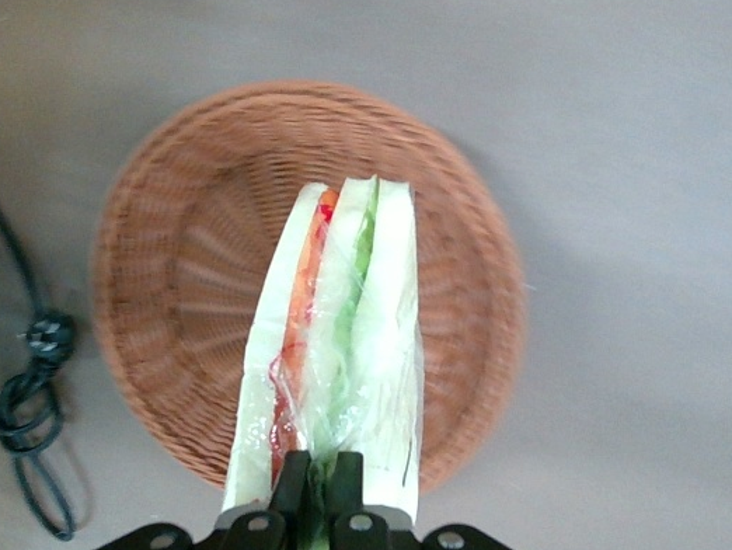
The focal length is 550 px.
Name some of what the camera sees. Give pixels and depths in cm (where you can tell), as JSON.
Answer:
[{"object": "black cable", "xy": [32, 408]}, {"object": "round reddish-brown basket", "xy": [183, 254], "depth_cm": 40.7}, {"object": "sandwich", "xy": [335, 340], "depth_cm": 15.5}]

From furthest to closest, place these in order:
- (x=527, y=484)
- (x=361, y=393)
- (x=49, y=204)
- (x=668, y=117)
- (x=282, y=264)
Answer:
(x=49, y=204) > (x=527, y=484) > (x=668, y=117) > (x=282, y=264) > (x=361, y=393)

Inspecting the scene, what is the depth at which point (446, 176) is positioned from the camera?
1.038 ft

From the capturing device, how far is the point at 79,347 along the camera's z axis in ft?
1.497

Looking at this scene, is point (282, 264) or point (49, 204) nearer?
point (282, 264)

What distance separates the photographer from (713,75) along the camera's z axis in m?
0.327

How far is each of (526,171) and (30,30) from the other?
1.217 ft

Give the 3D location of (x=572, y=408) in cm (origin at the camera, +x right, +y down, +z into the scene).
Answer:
(14.8, 9.6, 38.4)

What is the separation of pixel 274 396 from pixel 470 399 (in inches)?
8.82

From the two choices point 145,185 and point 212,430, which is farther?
point 212,430

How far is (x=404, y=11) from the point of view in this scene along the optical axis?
0.353 metres

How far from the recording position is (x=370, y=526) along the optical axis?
112 mm

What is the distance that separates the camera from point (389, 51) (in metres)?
0.360

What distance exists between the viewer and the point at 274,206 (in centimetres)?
38.7

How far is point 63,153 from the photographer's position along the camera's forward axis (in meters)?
0.421

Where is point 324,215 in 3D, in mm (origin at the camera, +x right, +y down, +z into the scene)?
(-14, -20, 190)

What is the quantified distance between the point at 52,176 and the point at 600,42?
0.403 metres

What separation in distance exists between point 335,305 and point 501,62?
253mm
